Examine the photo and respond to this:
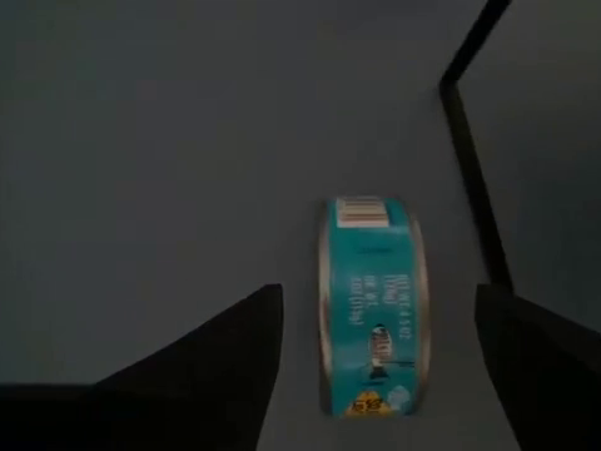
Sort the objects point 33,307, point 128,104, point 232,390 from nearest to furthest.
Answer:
point 232,390
point 33,307
point 128,104

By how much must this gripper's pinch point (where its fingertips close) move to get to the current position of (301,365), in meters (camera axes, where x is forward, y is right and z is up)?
(0.093, -0.021, -0.049)

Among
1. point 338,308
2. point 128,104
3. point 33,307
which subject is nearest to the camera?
point 338,308

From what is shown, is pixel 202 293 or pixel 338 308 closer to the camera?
pixel 338 308

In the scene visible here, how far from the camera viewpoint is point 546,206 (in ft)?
0.71

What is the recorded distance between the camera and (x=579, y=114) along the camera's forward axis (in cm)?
22.9

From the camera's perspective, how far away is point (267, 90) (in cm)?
23.3

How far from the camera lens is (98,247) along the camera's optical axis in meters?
0.21

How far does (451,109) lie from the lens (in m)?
0.23

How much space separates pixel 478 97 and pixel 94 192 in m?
0.22

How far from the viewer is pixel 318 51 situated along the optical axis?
0.24 metres

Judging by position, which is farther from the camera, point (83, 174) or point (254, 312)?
point (83, 174)

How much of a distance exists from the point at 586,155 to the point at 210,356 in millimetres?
248

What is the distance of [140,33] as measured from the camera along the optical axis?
242 millimetres

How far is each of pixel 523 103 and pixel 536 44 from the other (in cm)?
4.3

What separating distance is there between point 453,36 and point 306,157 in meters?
0.12

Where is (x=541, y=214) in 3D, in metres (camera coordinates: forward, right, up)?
(0.216, 0.135, 0.006)

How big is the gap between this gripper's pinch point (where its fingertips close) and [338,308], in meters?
0.03

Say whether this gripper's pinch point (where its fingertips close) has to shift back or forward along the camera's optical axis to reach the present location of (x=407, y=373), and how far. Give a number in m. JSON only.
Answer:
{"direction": "forward", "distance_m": 0.020}

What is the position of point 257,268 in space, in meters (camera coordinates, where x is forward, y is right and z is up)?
(0.211, -0.021, -0.022)

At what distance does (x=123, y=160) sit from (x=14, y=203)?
0.06 metres

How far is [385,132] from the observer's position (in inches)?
8.95

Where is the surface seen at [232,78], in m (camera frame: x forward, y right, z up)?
(0.235, -0.038, 0.083)

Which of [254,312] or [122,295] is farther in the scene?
[122,295]

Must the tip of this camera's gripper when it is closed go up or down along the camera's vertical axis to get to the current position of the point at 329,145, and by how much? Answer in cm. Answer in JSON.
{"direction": "up", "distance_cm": 6.3}

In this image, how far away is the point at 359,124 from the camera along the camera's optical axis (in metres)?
0.23
